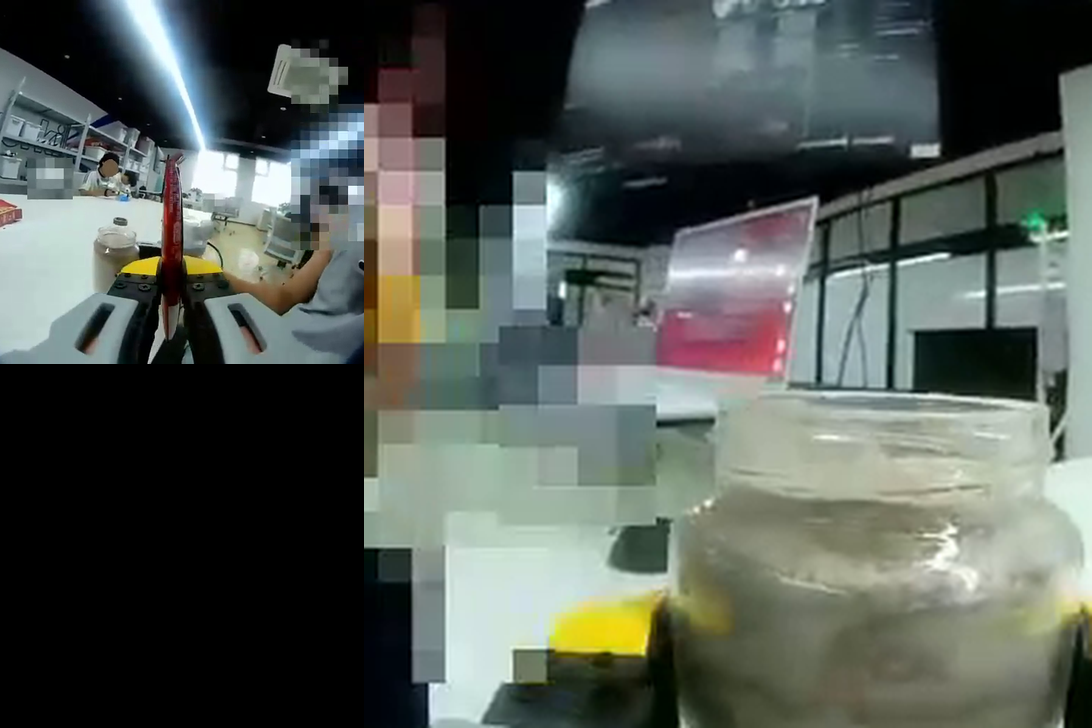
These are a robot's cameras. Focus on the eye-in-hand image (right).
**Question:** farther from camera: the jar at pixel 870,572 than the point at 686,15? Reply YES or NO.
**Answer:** NO

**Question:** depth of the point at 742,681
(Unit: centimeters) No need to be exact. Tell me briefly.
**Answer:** From where the picture was taken, the point at 742,681 is about 8 cm away.

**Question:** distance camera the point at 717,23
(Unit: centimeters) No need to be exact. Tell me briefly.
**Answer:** The z-distance from the camera to the point at 717,23 is 76 cm.

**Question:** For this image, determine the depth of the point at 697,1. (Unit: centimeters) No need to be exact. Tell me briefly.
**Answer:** The point at 697,1 lies at roughly 78 cm from the camera.

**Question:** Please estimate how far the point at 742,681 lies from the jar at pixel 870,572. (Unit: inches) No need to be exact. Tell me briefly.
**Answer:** The Euclidean distance from the point at 742,681 to the jar at pixel 870,572 measures 1 in.

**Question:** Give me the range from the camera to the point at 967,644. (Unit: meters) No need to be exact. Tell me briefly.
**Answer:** Looking through the camera, the point at 967,644 is about 0.07 m away.

